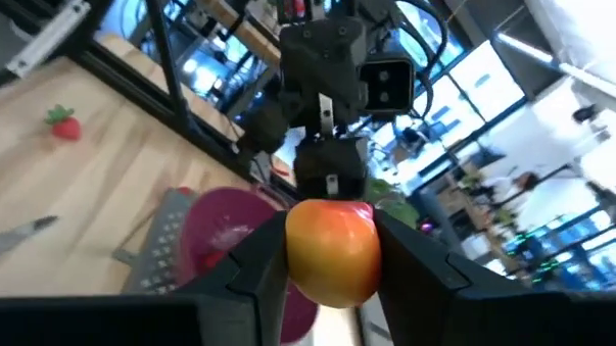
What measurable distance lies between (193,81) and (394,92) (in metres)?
2.40

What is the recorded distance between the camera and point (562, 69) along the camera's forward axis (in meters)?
3.85

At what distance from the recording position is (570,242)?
11.520 feet

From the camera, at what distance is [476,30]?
160.76 inches

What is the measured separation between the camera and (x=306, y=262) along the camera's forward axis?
0.09 m

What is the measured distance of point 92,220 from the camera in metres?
0.42

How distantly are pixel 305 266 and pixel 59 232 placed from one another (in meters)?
0.41

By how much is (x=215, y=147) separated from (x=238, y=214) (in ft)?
1.26

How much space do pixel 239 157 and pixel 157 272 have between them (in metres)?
0.43

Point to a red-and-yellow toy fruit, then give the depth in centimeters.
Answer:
(330, 249), 8.6 centimeters

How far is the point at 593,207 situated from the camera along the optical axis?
11.646 ft

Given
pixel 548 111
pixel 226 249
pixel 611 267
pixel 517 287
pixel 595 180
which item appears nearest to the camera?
pixel 517 287

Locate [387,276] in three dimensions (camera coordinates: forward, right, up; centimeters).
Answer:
(8.7, 2.1, -2.7)

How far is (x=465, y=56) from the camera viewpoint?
4.24 m

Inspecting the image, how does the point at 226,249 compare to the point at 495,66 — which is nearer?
the point at 226,249

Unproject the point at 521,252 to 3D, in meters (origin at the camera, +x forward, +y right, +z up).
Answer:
(3.220, 2.062, -0.770)

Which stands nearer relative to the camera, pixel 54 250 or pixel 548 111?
pixel 54 250

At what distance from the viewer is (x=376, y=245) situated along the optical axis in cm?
8.9
